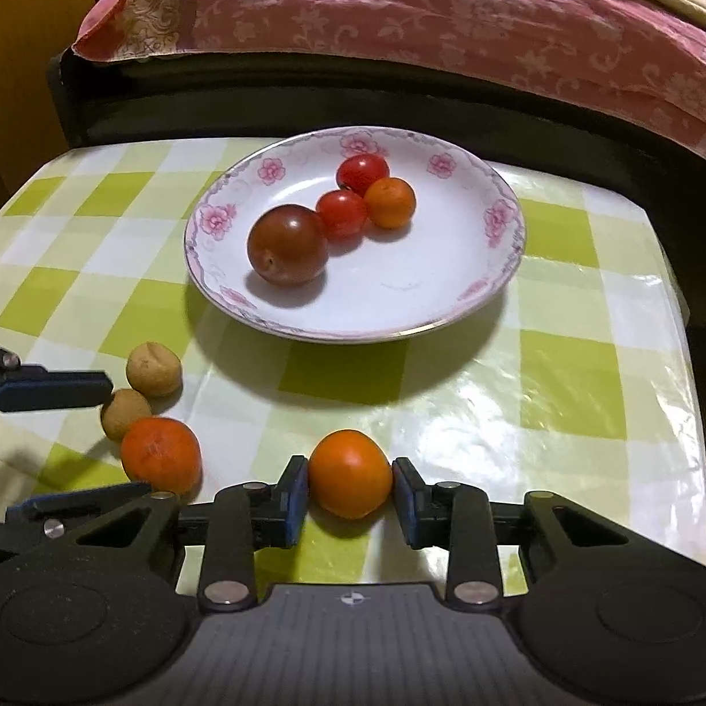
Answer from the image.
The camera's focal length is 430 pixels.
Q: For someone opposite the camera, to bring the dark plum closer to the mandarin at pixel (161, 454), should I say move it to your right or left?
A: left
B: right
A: B
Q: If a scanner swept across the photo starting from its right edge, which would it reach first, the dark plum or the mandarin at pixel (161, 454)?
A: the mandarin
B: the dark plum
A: B
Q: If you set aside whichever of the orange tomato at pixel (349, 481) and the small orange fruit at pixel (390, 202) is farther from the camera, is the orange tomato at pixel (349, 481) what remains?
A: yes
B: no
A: A
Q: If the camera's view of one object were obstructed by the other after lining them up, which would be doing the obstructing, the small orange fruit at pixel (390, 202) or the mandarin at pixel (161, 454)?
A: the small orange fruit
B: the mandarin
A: B
